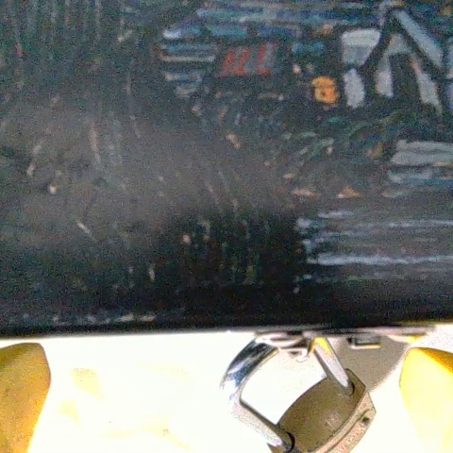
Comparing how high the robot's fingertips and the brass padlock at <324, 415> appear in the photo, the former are higher.
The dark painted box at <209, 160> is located 6.8 cm from the end effector's fingertips.
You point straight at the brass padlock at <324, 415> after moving 2.4 cm right and 1.4 cm down.
